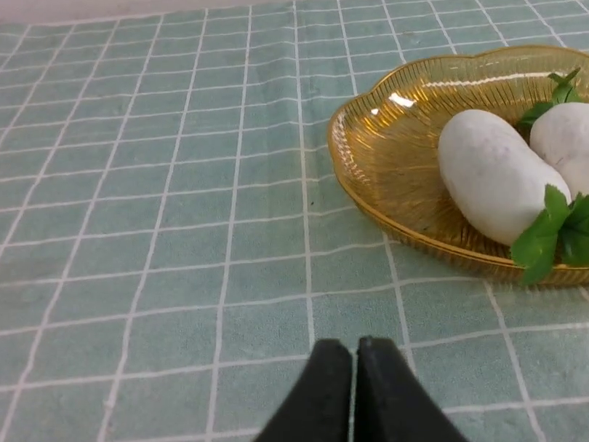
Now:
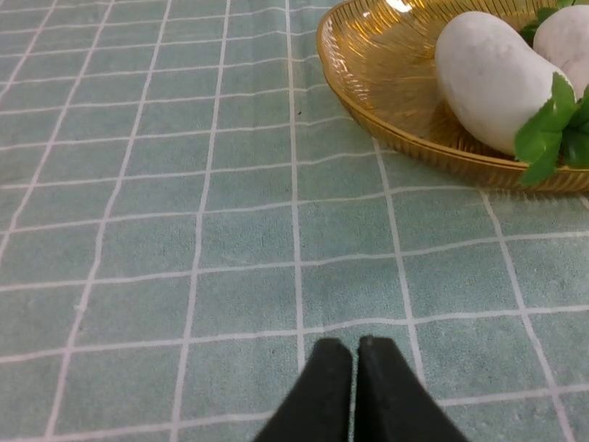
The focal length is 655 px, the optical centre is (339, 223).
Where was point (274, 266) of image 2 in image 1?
[291, 359]
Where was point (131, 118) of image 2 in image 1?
[155, 210]
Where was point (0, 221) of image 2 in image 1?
[33, 316]
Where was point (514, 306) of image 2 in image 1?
[519, 398]
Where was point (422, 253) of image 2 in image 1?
[430, 344]
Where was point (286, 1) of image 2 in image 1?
[298, 91]
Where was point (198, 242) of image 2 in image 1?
[218, 335]
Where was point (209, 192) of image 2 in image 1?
[229, 285]
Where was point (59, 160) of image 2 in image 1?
[87, 254]
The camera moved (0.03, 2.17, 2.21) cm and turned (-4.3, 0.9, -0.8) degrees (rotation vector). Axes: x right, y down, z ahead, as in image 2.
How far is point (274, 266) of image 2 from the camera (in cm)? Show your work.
In image 1: (291, 359)
Lens distortion: small
Corrected for the turn = (291, 359) rotated by (4.3, -0.9, 0.8) degrees = (280, 308)
Parallax in y = 308 - 266 = 42 px
Pixels from centre = 308 - 223 = 85 px
Depth = (focal length × move down - pixels from centre × move ahead) / parallax = (655 × 2.17 - 85 × 2.21) / 42 = (1421.35 - 187.85) / 42 = 1233.5 / 42 = 29.4 cm
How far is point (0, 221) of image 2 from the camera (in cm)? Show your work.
In image 1: (33, 316)
Lens distortion: small
Corrected for the turn = (33, 316) rotated by (4.3, -0.9, 0.8) degrees = (22, 262)
Parallax in y = 262 - 221 = 41 px
Pixels from centre = 262 - 223 = 39 px
Depth = (focal length × move down - pixels from centre × move ahead) / parallax = (655 × 2.17 - 39 × 2.21) / 41 = (1421.35 - 86.19) / 41 = 1335.16 / 41 = 32.6 cm
